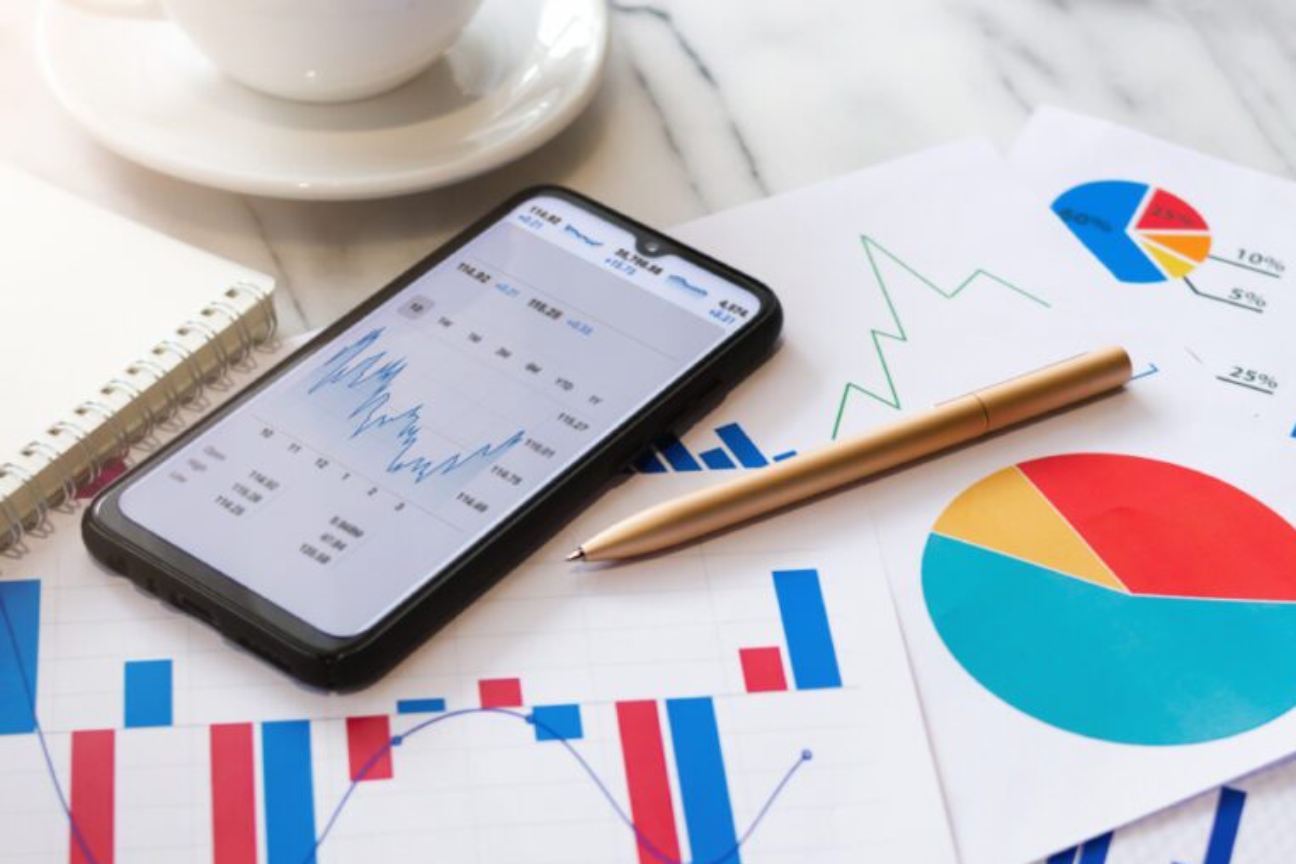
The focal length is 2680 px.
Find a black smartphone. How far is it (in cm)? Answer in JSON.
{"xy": [431, 437], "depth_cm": 54.0}
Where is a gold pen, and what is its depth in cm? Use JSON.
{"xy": [859, 454], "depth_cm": 55.4}
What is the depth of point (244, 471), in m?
0.530
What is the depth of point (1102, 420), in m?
0.576
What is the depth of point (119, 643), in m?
0.516
